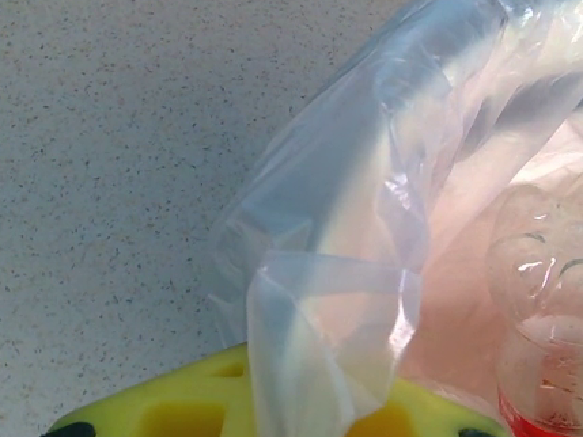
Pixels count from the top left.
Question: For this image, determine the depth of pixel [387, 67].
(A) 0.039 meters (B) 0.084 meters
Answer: B

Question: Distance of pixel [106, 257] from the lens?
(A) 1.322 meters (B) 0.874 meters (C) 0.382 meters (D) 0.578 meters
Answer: C

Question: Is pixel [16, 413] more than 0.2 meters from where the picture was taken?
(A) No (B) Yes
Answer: B

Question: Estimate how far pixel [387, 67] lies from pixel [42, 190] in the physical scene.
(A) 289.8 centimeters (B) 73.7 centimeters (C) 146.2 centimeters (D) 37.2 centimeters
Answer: D

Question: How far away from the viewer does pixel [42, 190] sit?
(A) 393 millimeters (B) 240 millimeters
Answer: A

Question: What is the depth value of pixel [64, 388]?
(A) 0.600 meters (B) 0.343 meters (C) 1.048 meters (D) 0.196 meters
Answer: B

